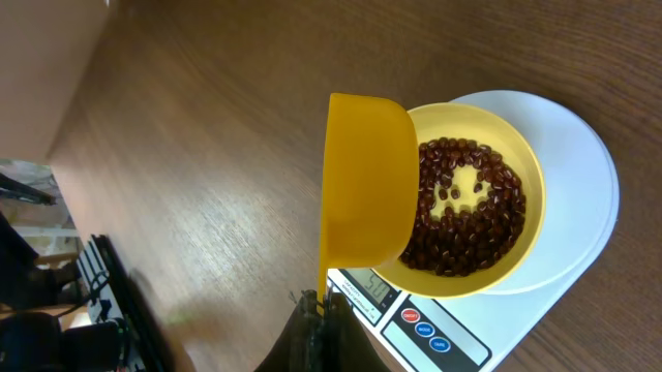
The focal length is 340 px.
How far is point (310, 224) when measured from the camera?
35.1 centimetres

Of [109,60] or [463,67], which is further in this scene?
[109,60]

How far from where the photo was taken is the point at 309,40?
0.393 m

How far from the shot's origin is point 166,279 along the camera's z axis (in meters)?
0.467

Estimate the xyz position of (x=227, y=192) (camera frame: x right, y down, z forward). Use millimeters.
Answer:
(-129, 9, 427)

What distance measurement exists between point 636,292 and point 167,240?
504 millimetres

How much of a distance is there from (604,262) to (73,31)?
3.033 ft

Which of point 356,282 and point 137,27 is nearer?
point 356,282

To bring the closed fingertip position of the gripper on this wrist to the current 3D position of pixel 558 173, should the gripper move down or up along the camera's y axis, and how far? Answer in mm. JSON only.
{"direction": "up", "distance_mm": 43}

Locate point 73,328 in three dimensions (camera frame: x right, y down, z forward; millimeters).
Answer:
(-322, 181, 421)

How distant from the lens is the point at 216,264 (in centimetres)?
41.7

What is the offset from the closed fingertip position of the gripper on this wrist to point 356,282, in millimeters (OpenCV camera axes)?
(25, 50, 200)

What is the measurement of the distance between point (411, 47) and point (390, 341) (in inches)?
10.49

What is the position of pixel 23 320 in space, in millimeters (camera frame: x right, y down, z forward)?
(-338, 150, 369)

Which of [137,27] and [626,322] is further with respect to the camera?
[137,27]

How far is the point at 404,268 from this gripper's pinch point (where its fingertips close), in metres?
0.146

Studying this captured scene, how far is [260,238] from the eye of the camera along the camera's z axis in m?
0.385

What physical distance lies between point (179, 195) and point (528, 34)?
45.1 cm

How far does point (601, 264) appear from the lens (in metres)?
0.221

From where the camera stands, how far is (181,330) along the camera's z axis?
0.434 metres

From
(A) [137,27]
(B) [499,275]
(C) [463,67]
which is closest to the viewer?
(B) [499,275]

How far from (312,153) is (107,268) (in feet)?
1.294

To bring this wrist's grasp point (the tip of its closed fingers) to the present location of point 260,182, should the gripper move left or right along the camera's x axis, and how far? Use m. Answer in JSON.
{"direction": "left", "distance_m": 0.080}

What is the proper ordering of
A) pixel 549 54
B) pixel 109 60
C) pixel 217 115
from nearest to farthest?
pixel 549 54, pixel 217 115, pixel 109 60

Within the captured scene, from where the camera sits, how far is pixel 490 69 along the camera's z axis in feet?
0.914

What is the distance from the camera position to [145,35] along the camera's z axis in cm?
61.2

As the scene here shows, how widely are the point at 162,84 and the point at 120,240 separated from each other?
0.267 metres
